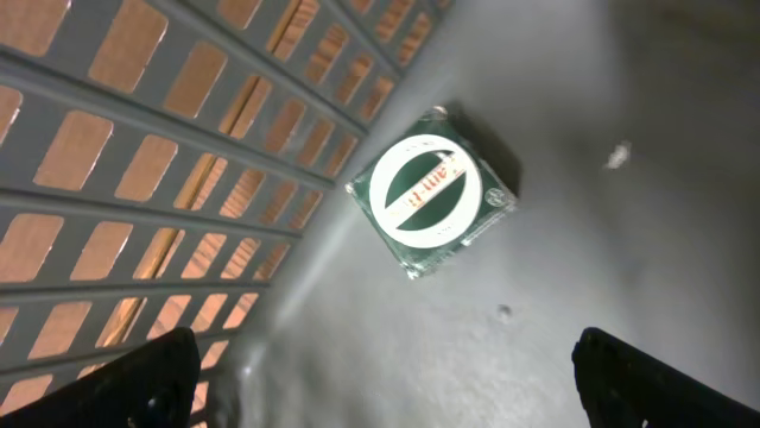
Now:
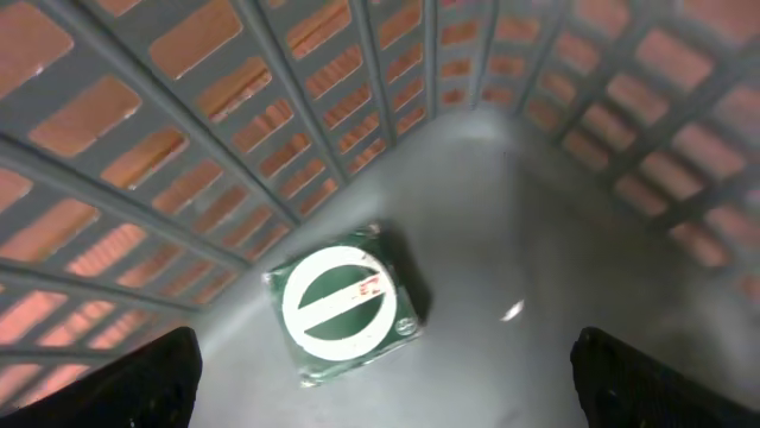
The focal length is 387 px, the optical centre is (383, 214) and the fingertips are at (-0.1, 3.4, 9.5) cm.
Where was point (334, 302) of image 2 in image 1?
[418, 192]
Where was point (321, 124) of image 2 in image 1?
[350, 9]
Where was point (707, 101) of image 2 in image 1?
out of view
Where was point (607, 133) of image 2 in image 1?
out of view
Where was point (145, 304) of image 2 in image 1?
[251, 233]
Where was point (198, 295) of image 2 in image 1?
[294, 220]
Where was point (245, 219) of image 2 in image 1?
[310, 134]
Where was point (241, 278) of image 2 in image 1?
[327, 197]
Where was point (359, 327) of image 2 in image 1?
[449, 209]
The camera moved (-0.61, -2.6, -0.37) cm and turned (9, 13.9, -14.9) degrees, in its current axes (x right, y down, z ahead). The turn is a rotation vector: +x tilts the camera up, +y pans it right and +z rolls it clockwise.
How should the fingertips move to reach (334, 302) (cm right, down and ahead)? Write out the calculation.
Match in image 1: (418, 192)
Lens distortion: small
Without the rotation = (418, 192) rotated by (-9, -13.9, 14.9) degrees = (321, 250)
Shift in y = 250 - 302 = -52 px
Pixels from centre = 250 - 214 = 36 px
Depth = (focal length × move down - pixels from centre × move ahead) / shift = (387 × (-2.6) - 36 × (-0.37)) / (-52) = (-1006.2 - (-13.32)) / (-52) = -992.88 / (-52) = 19.1 cm
Right of the camera = (x - centre x) × depth / focal length = (334 - 383) × 19.1 / 387 = -2.4 cm
Down from the camera = (y - centre y) × depth / focal length = (302 - 214) × 19.1 / 387 = 4.3 cm
Offset = (right, down, depth) - fingertips = (-2.4, 4.3, 19.1) - (-0.1, 3.4, 9.5) = (-2.3, 0.9, 9.6) cm
Is that point where the fingertips would close? no
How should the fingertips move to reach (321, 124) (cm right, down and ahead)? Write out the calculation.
Match in image 1: (350, 9)
Lens distortion: small
Without the rotation = (350, 9) rotated by (-9, -13.9, 14.9) degrees = (304, 62)
Shift in y = 62 - 124 = -62 px
Pixels from centre = 62 - 214 = -152 px
Depth = (focal length × move down - pixels from centre × move ahead) / shift = (387 × (-2.6) - (-152) × (-0.37)) / (-62) = (-1006.2 - 56.24) / (-62) = -1062.44 / (-62) = 17.1 cm
Right of the camera = (x - centre x) × depth / focal length = (321 - 383) × 17.1 / 387 = -2.7 cm
Down from the camera = (y - centre y) × depth / focal length = (124 - 214) × 17.1 / 387 = -4.0 cm
Offset = (right, down, depth) - fingertips = (-2.7, -4.0, 17.1) - (-0.1, 3.4, 9.5) = (-2.6, -7.4, 7.6) cm
Is that point where the fingertips would close? no
